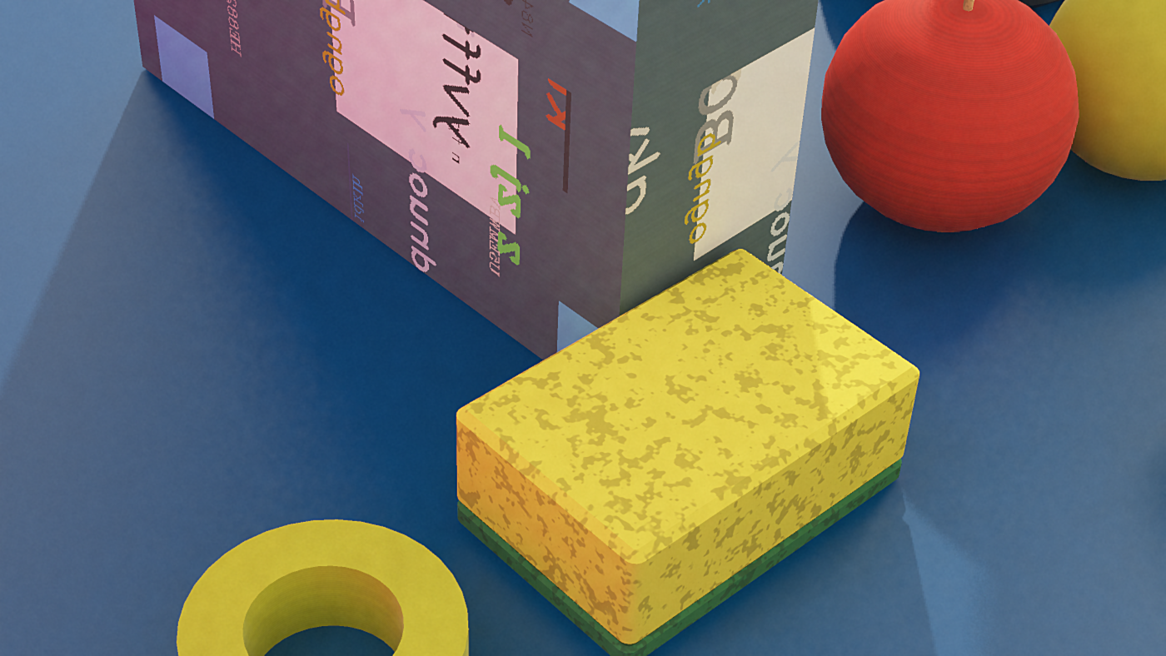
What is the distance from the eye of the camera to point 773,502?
42.0 cm

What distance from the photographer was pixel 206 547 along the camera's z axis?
1.431 feet

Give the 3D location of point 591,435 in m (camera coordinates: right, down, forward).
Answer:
(0.002, 0.023, 0.417)

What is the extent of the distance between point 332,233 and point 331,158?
20 mm

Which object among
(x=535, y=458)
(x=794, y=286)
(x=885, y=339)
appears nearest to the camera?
(x=535, y=458)

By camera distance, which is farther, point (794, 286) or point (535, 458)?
point (794, 286)

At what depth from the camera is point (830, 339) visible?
44.2cm

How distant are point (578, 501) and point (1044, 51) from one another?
0.182 meters

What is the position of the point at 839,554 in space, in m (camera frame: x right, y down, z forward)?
(0.057, 0.050, 0.441)

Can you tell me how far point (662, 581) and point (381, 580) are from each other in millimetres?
57

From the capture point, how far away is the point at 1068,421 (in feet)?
1.560

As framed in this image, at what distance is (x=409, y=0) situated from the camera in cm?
45.6

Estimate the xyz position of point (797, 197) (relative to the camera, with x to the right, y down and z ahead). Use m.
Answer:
(0.058, -0.035, 0.537)

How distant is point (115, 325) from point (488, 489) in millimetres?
120

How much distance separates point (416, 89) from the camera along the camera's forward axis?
1.543 feet

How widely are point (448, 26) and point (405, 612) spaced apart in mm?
135

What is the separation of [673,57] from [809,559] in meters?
0.115

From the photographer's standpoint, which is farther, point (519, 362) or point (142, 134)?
point (142, 134)

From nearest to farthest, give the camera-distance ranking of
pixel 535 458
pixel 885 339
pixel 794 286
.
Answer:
pixel 535 458 < pixel 794 286 < pixel 885 339

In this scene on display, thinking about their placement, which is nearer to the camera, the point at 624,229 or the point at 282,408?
the point at 624,229

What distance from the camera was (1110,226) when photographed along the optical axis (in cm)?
53.3

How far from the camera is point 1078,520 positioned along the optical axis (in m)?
0.451

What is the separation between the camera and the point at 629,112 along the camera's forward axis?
41.5 cm
